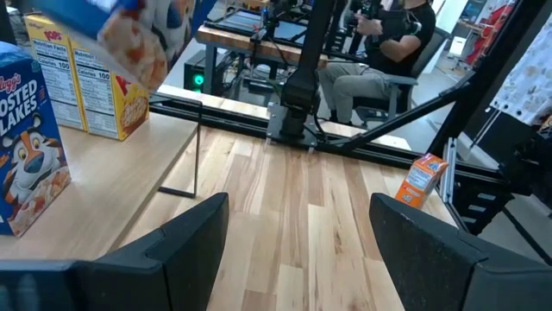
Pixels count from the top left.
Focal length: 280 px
(1) I need the approach-axis distance from the fingertips to the carton at (50, 43). (Unit: mm)
Solution: 206 millimeters
(2) Sideways and up-down adjustment to point the claw at the carton at (50, 43)? (Unit: mm)
Solution: 242 millimeters left, then 68 millimeters up
(3) How far apart are the fingertips and the blue cereal box at (35, 176)? (Unit: mm)
Solution: 228 millimeters
